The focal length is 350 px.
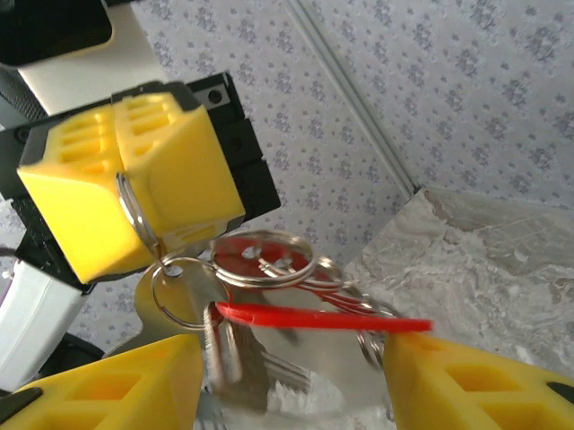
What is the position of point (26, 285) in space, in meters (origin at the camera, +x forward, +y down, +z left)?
(0.267, 0.054, 0.202)

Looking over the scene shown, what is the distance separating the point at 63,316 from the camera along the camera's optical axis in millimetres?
290

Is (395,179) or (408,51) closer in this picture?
(408,51)

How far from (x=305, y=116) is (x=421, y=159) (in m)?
0.30

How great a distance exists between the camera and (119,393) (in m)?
0.07

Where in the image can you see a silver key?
(238,358)

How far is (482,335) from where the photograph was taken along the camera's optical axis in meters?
0.53

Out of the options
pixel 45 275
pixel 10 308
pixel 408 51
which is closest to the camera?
pixel 45 275

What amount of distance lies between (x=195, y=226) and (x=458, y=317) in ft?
1.95

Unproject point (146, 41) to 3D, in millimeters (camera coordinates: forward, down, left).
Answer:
(152, -76, 62)

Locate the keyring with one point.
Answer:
(134,213)

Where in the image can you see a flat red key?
(323, 318)

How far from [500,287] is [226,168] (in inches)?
23.77

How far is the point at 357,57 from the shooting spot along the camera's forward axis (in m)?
0.76

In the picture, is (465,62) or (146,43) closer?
(146,43)

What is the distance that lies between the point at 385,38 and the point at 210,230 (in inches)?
26.79

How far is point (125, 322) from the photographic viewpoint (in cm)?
71.7

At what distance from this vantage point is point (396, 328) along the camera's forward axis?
86 mm

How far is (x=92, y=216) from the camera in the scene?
80mm

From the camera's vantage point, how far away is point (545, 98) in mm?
499
